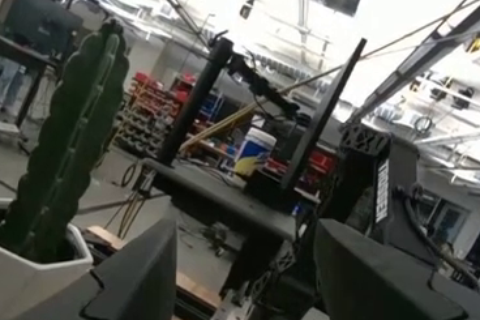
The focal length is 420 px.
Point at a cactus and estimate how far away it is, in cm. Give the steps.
Location: (85, 101)
Endpoints: (41, 128), (100, 153)
Apparent span = sqrt((100 - 41)^2 + (153 - 128)^2) = 64 px
Real span ≈ 6.0 cm
Depth = focal length * real span / apparent span = 420 * 6.0 / 64 = 39.4 cm
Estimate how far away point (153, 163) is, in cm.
112.3
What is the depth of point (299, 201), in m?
1.306
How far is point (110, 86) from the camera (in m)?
0.402
